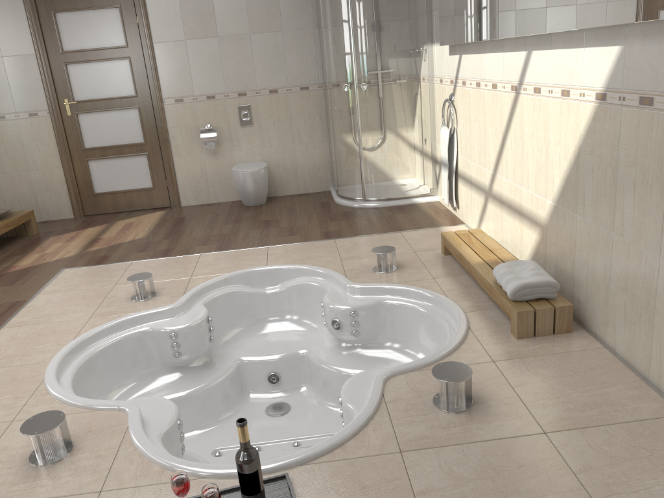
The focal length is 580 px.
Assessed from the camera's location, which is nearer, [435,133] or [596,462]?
[596,462]

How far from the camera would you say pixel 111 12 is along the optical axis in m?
5.28

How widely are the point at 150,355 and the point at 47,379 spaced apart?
0.70m

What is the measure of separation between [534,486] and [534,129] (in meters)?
1.87

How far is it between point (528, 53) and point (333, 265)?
1701mm

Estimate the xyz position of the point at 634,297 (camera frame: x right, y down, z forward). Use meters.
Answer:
(1.18, 0.19, 2.24)

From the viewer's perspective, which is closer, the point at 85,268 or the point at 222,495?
the point at 222,495

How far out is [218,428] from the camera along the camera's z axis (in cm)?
324

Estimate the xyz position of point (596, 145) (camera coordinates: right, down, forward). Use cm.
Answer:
(110, -43, 239)

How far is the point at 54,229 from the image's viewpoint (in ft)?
17.7

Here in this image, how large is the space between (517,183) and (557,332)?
1.01m

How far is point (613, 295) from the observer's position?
239cm

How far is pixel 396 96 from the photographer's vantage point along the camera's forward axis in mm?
4842

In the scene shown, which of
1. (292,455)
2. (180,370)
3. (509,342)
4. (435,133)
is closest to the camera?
(292,455)

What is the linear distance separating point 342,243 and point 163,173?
8.06 feet

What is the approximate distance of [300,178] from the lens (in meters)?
5.87

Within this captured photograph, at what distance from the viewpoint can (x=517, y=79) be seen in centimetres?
312

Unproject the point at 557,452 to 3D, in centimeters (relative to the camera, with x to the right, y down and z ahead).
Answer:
(73, 66, 187)

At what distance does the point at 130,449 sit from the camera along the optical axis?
6.85 feet

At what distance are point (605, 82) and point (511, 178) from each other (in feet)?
3.65

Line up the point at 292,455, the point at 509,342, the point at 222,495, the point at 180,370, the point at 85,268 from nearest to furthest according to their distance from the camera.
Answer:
1. the point at 222,495
2. the point at 292,455
3. the point at 509,342
4. the point at 180,370
5. the point at 85,268

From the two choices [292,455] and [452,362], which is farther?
[452,362]

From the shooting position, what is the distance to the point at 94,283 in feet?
12.6
